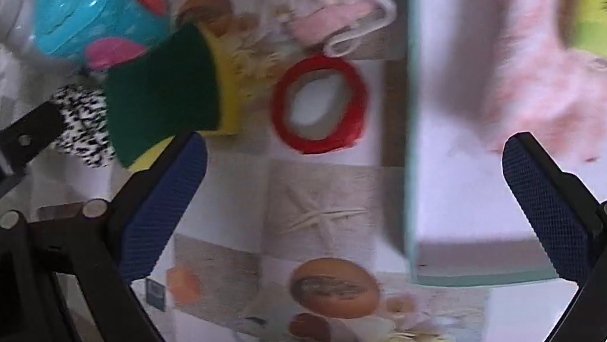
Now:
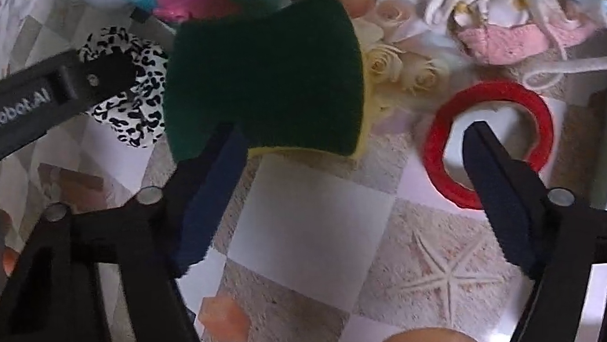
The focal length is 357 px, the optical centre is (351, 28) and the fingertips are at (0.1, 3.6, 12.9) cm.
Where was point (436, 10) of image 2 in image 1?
[267, 15]
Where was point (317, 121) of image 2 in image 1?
[194, 112]
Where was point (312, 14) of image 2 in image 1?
[182, 42]
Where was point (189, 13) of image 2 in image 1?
[112, 60]
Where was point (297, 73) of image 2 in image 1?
[179, 84]
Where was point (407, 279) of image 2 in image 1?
[291, 220]
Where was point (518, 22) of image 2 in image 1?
[312, 10]
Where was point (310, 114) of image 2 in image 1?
[189, 108]
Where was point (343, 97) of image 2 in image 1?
[208, 95]
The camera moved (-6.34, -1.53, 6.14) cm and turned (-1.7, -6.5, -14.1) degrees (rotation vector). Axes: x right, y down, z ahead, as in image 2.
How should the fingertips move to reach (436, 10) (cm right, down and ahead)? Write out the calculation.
Match in image 1: (267, 15)
Lens distortion: small
Without the rotation = (267, 15) rotated by (1.7, 6.5, 14.1) degrees = (315, -10)
Shift in x = 315 - 436 = -121 px
Pixels from centre = 315 - 351 = -36 px
Depth = (focal length · move right - pixels from centre · move ahead) / shift = (357 · (-6.34) - (-36) · 6.14) / (-121) = (-2263.38 - (-221.04)) / (-121) = -2042.34 / (-121) = 16.9 cm
Right of the camera = (x - centre x) · depth / focal length = (436 - 351) · 16.9 / 357 = 4.0 cm
Down from the camera = (y - centre y) · depth / focal length = (10 - 28) · 16.9 / 357 = -0.9 cm
Offset = (right, down, depth) - fingertips = (4.0, -0.9, 16.9) - (0.1, 3.6, 12.9) = (3.9, -4.5, 4.0) cm
Between the fingers? no
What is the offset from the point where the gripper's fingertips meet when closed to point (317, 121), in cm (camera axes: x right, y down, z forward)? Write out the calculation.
Match in image 1: (194, 112)
Lens distortion: too large to triangulate
Depth by eye ≈ 13.6 cm
Right of the camera ≈ -1.3 cm
Down from the camera ≈ 3.7 cm
Offset = (right, down, depth) - fingertips = (-1.3, 3.7, 13.6) - (0.1, 3.6, 12.9) = (-1.4, 0.1, 0.7) cm
Between the fingers? maybe
